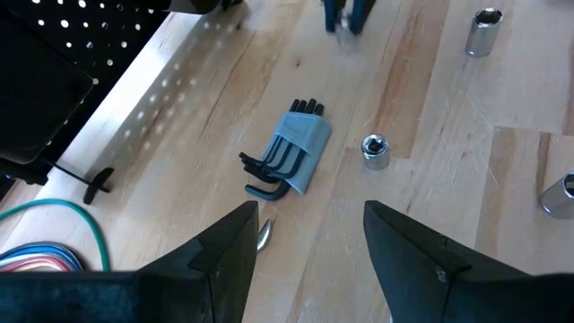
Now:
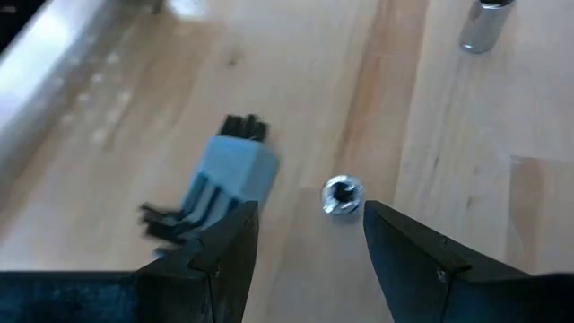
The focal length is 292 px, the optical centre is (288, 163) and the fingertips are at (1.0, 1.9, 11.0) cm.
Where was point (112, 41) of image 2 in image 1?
[206, 50]
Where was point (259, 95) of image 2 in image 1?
[317, 86]
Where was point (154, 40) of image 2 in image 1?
[238, 49]
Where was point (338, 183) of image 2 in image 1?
[373, 139]
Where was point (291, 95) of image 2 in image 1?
[340, 86]
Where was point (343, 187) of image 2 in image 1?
[376, 140]
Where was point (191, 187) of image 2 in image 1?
[271, 145]
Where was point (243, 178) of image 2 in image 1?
[308, 138]
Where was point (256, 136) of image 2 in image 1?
[316, 112]
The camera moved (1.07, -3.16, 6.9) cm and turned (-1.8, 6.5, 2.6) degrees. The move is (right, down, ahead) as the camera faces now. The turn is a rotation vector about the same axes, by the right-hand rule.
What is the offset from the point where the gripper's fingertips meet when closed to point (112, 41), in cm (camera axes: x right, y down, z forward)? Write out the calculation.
Same point in image 1: (206, 50)
Lens distortion: small
With the camera's turn undone = (206, 50) rotated by (1.8, -6.5, -2.6) degrees = (162, 39)
Parallax in x = 162 - 112 = 50 px
Pixels from centre = 162 - 288 = -126 px
Depth = (focal length * move right - pixels from centre * move ahead) / parallax = (292 * 1.07 - (-126) * 6.9) / 50 = (312.44 - (-869.4)) / 50 = 1181.84 / 50 = 23.6 cm
Right of the camera ~ -14.5 cm
Down from the camera ~ -10.0 cm
From the fingertips = (right, down, depth) - fingertips = (-14.5, -10.0, 23.6) - (1.0, 1.9, 11.0) = (-15.5, -11.9, 12.6) cm
Would the fingertips close on that exact spot? no
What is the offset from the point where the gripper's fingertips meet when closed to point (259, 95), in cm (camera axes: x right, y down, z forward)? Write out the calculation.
Same point in image 1: (317, 86)
Lens distortion: small
With the camera's turn undone = (317, 86) rotated by (1.8, -6.5, -2.6) degrees = (280, 76)
Parallax in x = 280 - 259 = 21 px
Pixels from centre = 280 - 288 = -8 px
Depth = (focal length * move right - pixels from centre * move ahead) / parallax = (292 * 1.07 - (-8) * 6.9) / 21 = (312.44 - (-55.2)) / 21 = 367.64 / 21 = 17.5 cm
Right of the camera = (x - centre x) * depth / focal length = (259 - 288) * 17.5 / 292 = -1.7 cm
Down from the camera = (y - centre y) * depth / focal length = (95 - 163) * 17.5 / 292 = -4.1 cm
From the fingertips = (right, down, depth) - fingertips = (-1.7, -4.1, 17.5) - (1.0, 1.9, 11.0) = (-2.7, -6.0, 6.5) cm
Would the fingertips close on that exact spot? no
